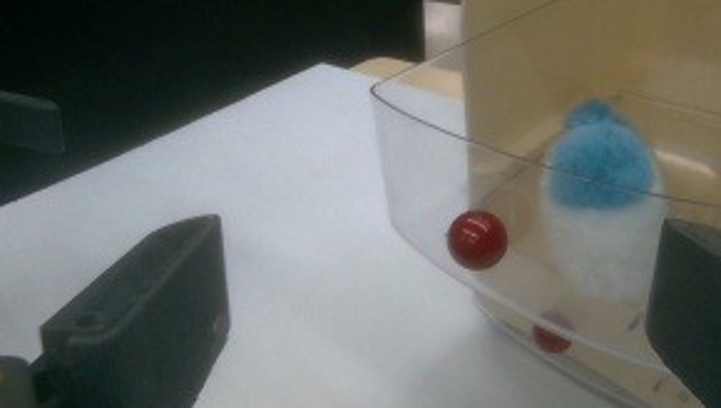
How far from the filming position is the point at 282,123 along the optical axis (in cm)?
56.3

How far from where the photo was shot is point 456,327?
31.0 centimetres

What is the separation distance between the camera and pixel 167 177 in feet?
1.645

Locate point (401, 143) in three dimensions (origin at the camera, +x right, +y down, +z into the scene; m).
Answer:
(0.014, -0.020, 0.177)

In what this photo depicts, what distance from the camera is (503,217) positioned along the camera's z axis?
153mm

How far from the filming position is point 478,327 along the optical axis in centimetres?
30.8

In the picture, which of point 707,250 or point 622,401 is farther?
point 622,401

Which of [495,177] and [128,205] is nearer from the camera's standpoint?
[495,177]

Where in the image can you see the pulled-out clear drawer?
(483,157)

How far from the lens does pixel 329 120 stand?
0.556 m

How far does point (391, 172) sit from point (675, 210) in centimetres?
9.7

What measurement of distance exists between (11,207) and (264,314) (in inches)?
11.95

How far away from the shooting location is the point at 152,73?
867 mm

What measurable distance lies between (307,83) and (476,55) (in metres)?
0.445

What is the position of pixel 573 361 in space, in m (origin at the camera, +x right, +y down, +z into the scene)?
(0.099, 0.073, 0.246)

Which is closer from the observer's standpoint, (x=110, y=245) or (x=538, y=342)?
(x=538, y=342)

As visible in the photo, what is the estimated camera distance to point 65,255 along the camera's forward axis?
16.69 inches

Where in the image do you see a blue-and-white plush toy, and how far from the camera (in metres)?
(605, 207), 0.127 metres

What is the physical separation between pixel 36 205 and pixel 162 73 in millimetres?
445
